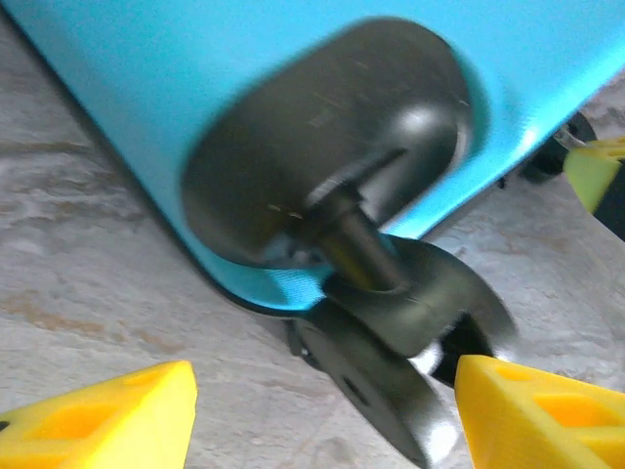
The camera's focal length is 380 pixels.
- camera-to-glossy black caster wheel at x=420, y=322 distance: 9.8 centimetres
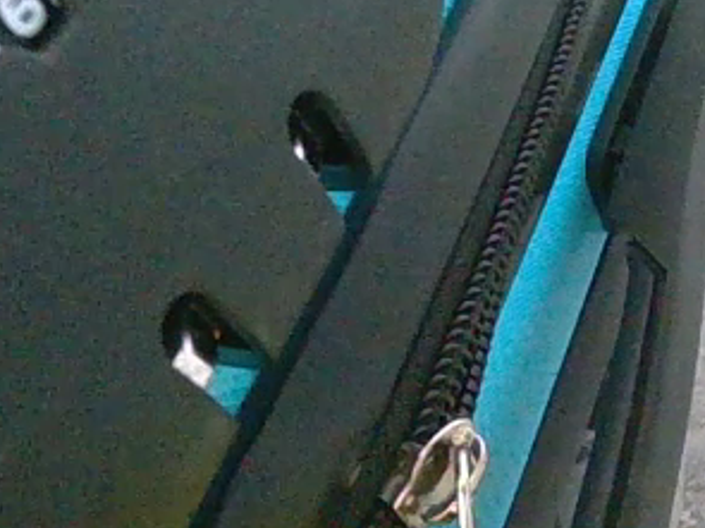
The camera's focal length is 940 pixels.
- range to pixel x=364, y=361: 8.0 centimetres
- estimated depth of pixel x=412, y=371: 8.5 centimetres
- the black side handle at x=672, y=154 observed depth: 12.4 centimetres
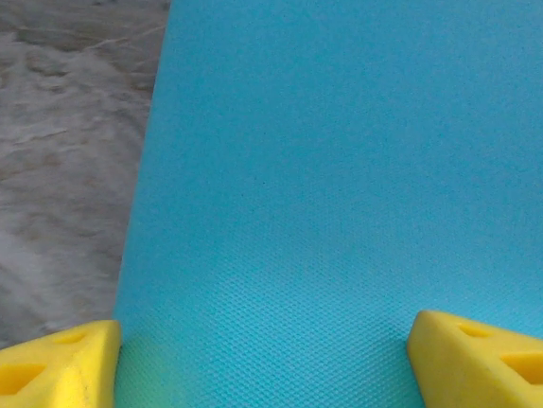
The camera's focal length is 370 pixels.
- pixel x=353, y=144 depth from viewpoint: 12.4 centimetres
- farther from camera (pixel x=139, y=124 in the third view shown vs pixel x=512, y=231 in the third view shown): Pixel x=139, y=124 in the third view shown
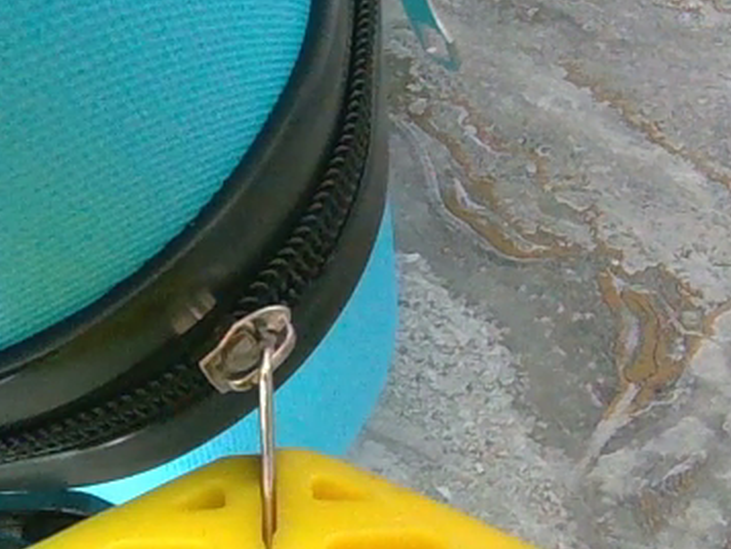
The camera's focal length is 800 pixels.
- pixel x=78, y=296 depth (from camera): 7.9 centimetres
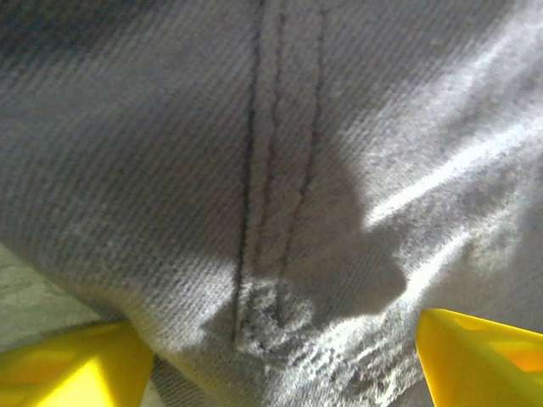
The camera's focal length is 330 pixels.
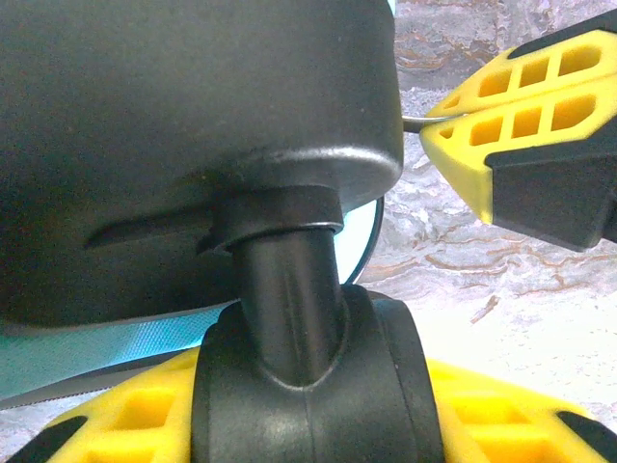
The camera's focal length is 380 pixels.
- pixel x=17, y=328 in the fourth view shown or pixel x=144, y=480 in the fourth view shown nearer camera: Pixel x=17, y=328 in the fourth view shown
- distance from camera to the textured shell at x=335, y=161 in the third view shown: 12.0 centimetres
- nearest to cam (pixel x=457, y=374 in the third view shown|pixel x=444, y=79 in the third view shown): Pixel x=457, y=374 in the third view shown
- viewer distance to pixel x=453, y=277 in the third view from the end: 20.7 centimetres
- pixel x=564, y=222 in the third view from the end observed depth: 20.9 centimetres
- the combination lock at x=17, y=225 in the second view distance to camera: 5.4 centimetres
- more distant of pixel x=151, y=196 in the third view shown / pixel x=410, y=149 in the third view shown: Pixel x=410, y=149 in the third view shown
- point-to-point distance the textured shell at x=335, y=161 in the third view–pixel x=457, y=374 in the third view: 6.8 centimetres
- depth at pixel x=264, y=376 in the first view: 26.3 centimetres
